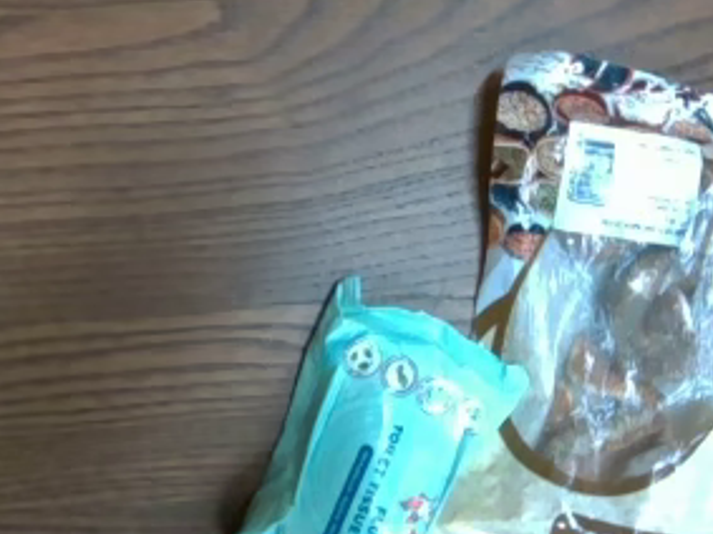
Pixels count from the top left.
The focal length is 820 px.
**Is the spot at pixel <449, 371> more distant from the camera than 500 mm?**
no

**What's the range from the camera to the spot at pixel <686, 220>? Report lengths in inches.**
11.9 in

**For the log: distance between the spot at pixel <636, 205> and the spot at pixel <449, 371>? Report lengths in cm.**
9.1 cm

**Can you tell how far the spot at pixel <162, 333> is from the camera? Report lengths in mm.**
313 mm

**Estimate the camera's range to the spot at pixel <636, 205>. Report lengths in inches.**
11.9 in

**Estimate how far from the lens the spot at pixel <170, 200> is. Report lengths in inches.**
12.4 in

